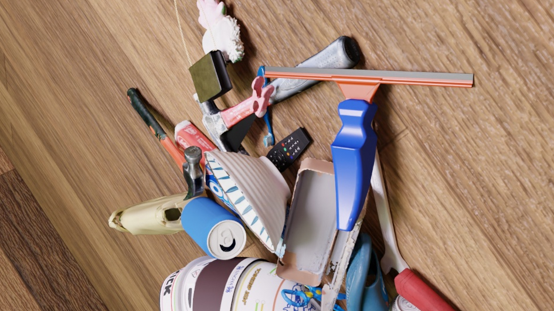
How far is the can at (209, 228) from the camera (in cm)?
94.7
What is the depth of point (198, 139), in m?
0.988
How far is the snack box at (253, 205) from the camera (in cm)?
91.3
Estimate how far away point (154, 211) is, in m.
1.071
